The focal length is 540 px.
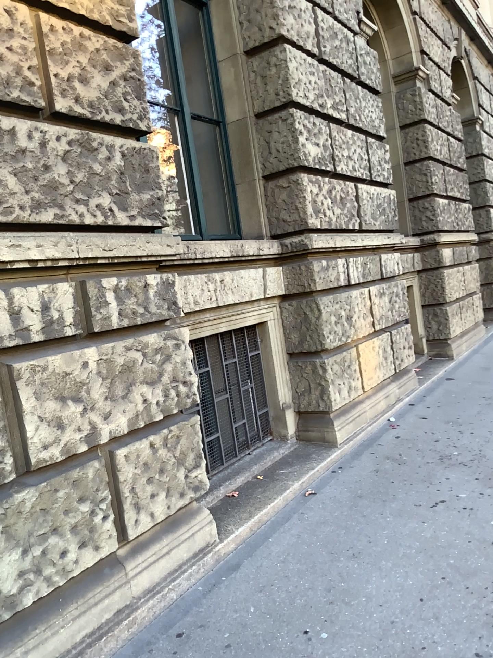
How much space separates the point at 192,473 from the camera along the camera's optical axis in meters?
3.05

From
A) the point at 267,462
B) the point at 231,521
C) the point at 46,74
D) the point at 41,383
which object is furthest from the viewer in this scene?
the point at 267,462

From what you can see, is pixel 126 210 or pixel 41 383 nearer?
pixel 41 383

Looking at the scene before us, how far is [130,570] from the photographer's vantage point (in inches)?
103

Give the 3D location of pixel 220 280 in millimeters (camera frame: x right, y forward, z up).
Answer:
(-176, 3918, 300)

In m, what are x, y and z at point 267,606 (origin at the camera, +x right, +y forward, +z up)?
(0.10, 2.59, -1.36)

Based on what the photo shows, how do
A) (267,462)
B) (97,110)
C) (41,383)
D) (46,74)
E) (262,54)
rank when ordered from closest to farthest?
(41,383) < (46,74) < (97,110) < (267,462) < (262,54)

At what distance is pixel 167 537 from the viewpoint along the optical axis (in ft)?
9.31

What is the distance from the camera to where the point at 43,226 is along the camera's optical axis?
92.6 inches

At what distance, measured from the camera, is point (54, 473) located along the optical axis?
90.3 inches

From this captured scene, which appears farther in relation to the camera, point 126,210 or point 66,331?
point 126,210

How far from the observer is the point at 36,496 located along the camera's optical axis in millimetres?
2215

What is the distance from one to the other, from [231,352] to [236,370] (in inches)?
6.3

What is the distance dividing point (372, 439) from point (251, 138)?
9.08ft

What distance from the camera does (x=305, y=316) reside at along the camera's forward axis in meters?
4.63

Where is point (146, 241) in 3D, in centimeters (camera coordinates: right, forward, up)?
(-52, 285, 42)

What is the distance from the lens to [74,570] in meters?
2.38

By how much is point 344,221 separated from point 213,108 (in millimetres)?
1519

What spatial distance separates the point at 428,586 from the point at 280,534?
948 mm

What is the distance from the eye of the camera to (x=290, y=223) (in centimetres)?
448

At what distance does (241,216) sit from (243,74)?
1162mm

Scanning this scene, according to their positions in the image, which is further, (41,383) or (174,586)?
(174,586)

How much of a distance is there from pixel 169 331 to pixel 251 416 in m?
1.73
